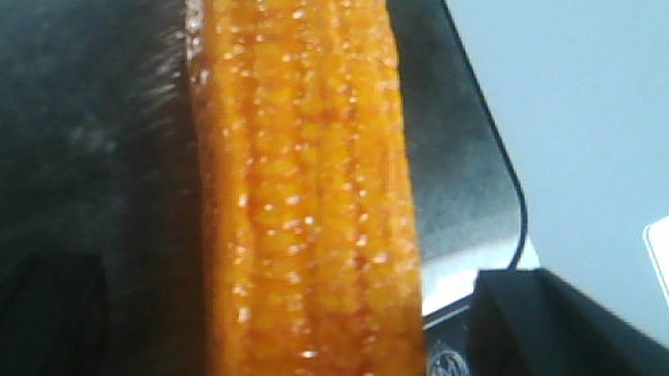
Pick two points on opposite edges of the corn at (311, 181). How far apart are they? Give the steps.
True size ≈ 3.7 cm
Edges: (202, 187), (407, 177)
Size in the image = √((407 − 202)² + (187 − 177)²) = 205 px
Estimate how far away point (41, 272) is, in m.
0.101
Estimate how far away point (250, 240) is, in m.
0.109
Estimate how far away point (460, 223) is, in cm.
16.6
